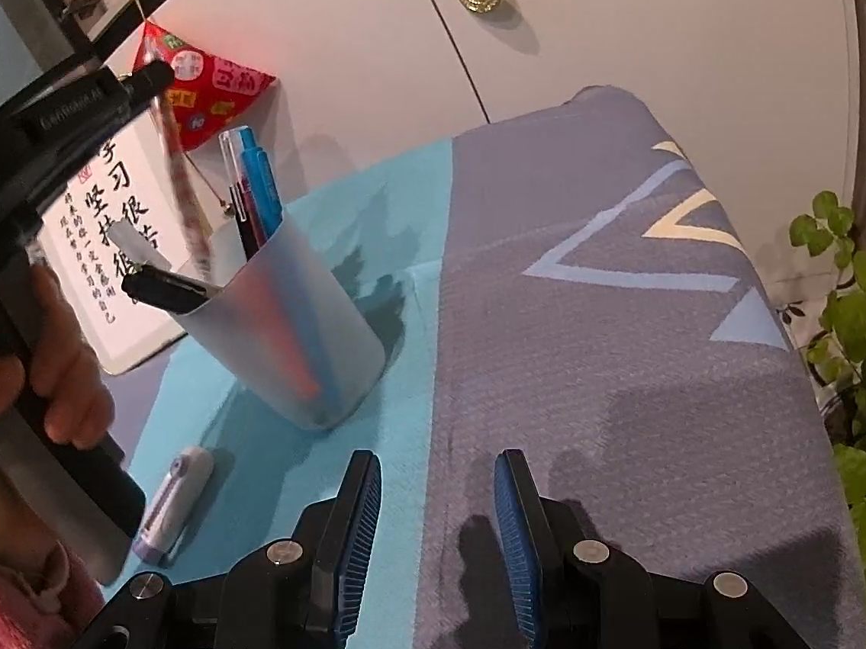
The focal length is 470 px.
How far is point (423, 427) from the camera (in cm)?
20.9
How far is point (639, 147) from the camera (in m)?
0.27
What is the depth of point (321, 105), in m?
0.56
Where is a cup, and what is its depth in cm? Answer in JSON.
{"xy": [284, 328], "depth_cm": 19.0}
